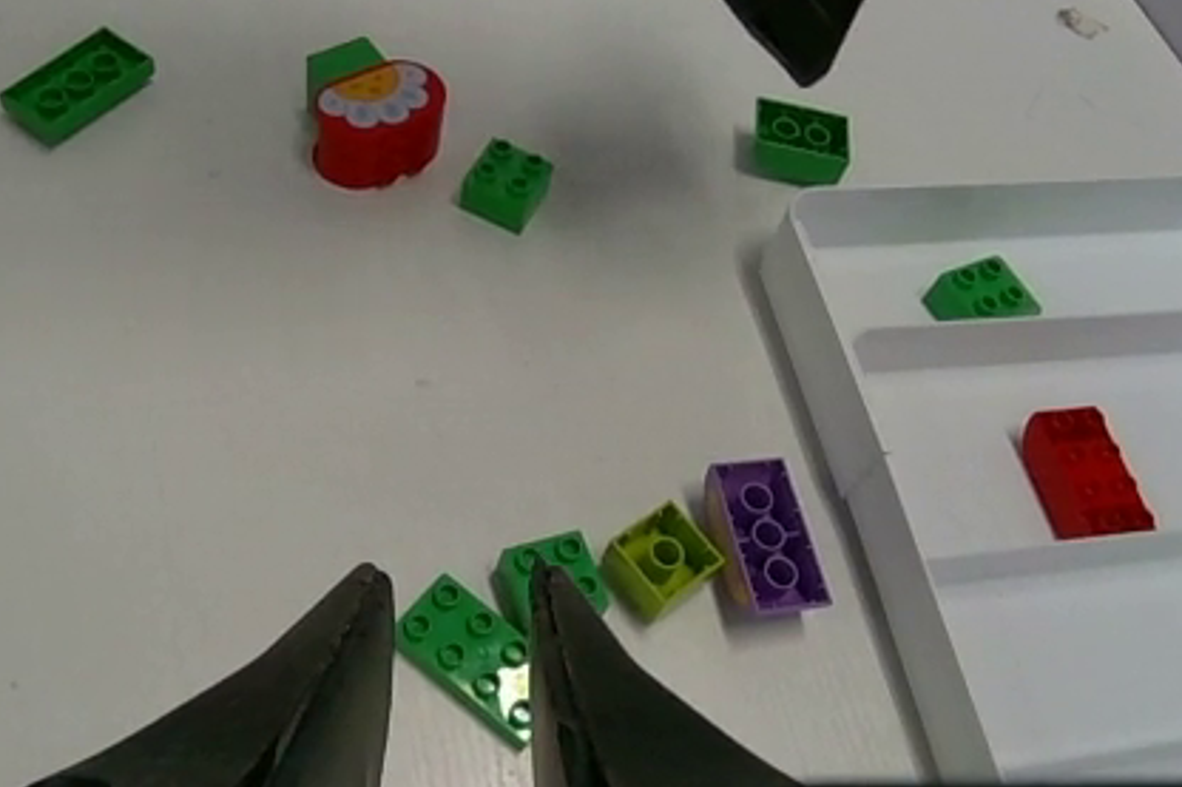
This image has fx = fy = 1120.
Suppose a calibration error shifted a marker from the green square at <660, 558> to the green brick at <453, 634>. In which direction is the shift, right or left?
Left.
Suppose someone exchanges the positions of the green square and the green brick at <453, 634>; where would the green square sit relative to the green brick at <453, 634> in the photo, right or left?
Left.
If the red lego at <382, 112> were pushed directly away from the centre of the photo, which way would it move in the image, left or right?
Left.
